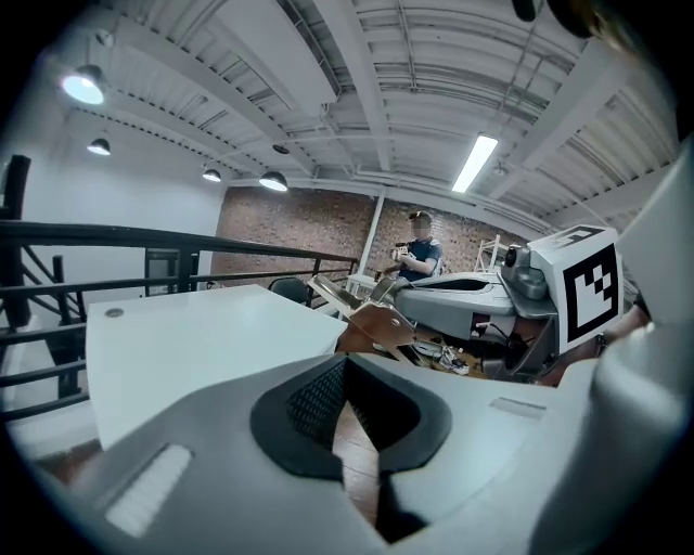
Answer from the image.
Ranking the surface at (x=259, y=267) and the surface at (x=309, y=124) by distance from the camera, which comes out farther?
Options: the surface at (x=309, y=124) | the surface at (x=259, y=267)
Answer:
the surface at (x=259, y=267)
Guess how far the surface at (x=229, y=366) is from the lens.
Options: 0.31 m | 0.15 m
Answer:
0.31 m
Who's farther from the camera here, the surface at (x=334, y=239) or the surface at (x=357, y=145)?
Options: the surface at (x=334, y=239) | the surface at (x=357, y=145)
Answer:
the surface at (x=334, y=239)
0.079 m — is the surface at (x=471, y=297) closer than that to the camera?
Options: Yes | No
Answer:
No
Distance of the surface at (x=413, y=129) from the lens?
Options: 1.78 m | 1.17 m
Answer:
1.78 m
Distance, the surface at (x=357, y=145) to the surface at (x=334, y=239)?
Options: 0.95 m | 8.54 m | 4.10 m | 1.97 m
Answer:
1.97 m
